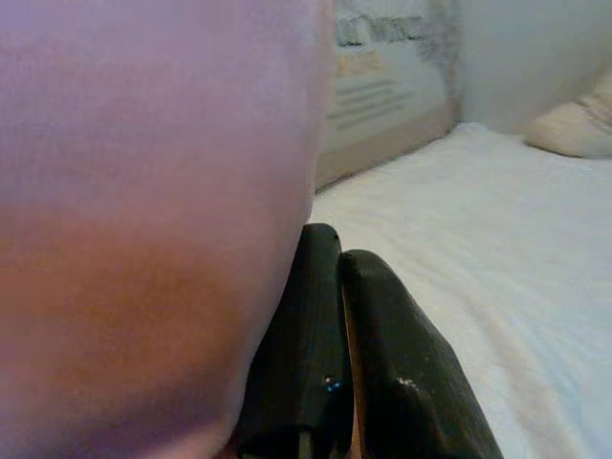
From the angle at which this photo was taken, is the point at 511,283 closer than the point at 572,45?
Yes

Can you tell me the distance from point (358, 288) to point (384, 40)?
0.752 m

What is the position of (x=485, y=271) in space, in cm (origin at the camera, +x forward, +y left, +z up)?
(39.1, -18.1, -4.4)

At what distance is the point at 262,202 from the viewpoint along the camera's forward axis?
65 millimetres

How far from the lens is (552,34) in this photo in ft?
3.070

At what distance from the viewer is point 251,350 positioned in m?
0.060

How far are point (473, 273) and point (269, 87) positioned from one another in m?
0.369

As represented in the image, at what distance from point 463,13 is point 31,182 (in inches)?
41.37

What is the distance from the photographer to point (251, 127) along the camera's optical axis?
0.066m

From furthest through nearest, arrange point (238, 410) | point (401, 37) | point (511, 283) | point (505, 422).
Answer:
point (401, 37) → point (511, 283) → point (505, 422) → point (238, 410)

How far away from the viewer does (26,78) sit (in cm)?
6.5

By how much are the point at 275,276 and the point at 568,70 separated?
1.145m

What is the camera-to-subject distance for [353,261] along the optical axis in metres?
0.082

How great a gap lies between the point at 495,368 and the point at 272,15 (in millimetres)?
298

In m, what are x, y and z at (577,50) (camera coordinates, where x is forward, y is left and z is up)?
(0.913, -0.641, 0.420)

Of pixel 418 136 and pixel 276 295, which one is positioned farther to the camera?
pixel 418 136

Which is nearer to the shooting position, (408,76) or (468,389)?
(468,389)

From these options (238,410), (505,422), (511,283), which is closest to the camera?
(238,410)

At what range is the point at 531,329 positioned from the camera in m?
0.322

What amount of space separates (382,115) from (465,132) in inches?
7.21

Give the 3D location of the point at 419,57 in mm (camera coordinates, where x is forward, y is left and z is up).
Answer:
(797, -234, 350)

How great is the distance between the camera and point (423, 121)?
2.725 feet

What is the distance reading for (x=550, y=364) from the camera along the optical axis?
292 millimetres
